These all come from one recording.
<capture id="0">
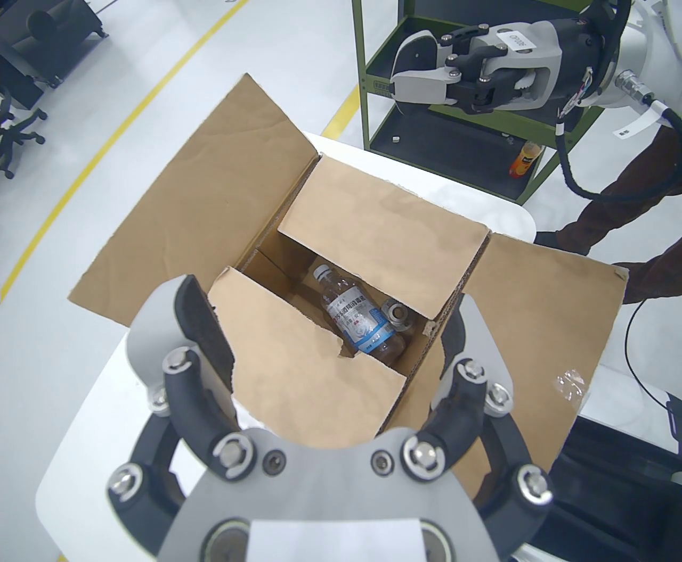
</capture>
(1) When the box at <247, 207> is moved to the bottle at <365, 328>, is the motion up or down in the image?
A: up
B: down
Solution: B: down
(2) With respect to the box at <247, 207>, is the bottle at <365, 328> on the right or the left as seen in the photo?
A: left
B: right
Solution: B: right
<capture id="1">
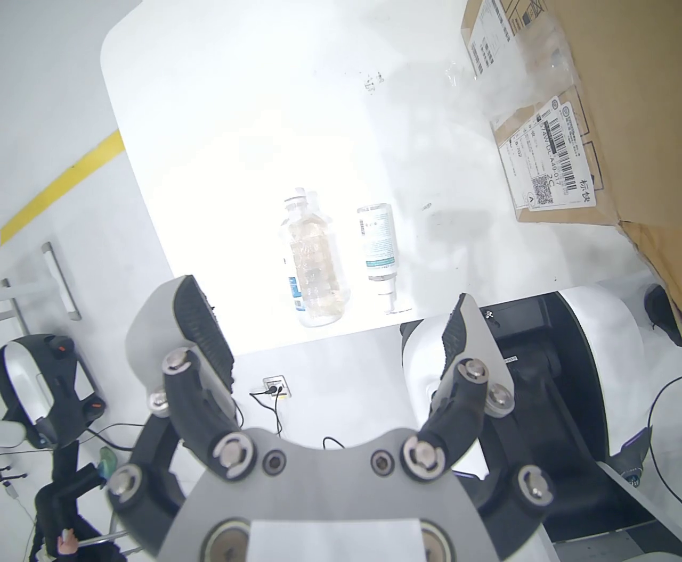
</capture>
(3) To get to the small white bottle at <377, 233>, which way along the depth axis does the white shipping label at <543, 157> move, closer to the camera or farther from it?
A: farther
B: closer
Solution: A: farther
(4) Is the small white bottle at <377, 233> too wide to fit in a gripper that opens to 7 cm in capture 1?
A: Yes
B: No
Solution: B: No
